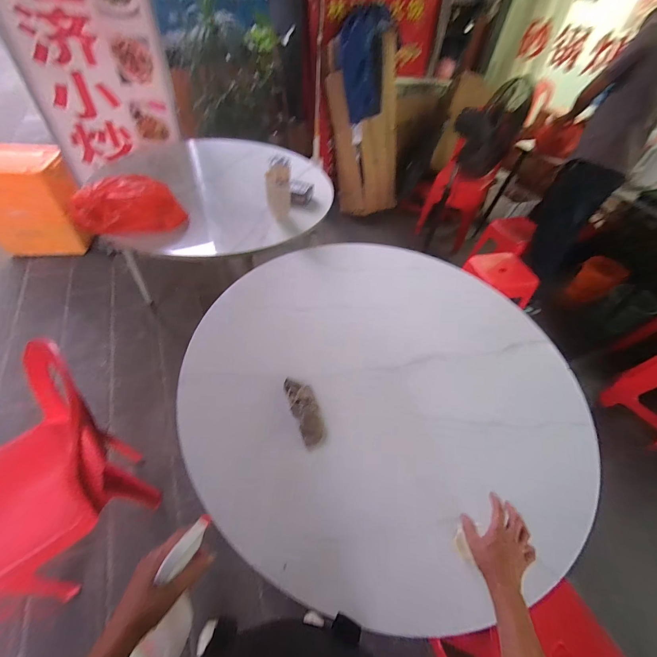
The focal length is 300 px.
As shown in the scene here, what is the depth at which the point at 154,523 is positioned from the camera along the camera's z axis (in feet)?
3.80

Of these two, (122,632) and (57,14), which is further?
(57,14)

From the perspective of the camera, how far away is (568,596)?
0.80m

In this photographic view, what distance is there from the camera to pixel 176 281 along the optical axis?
2.01m

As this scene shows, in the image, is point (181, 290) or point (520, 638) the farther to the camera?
point (181, 290)

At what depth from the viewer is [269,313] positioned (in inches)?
38.44

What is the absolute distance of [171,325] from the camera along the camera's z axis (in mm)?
1777

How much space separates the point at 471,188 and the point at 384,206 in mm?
756

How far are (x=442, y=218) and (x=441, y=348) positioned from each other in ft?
4.92

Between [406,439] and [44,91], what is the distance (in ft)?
7.99

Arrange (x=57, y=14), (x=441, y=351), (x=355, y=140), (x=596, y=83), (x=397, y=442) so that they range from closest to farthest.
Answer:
(x=397, y=442) → (x=441, y=351) → (x=57, y=14) → (x=596, y=83) → (x=355, y=140)

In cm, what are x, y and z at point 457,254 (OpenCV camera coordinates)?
(97.3, -55.6, 228.3)

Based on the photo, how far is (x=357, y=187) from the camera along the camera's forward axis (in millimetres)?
2470

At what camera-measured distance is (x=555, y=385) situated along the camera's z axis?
85.4 centimetres

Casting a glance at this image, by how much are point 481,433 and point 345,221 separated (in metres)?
2.23

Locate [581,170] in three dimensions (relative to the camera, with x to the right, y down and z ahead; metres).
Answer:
(1.344, -0.840, 1.605)

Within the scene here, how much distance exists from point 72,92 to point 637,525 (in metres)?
3.48

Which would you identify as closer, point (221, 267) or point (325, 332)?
point (325, 332)

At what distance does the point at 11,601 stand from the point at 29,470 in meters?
0.51

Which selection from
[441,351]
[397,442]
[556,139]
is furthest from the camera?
[556,139]

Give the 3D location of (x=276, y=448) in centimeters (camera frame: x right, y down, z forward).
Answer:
(-12.2, 28.2, 70.9)

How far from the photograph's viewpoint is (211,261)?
6.904ft

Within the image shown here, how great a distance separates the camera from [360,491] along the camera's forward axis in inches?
27.90
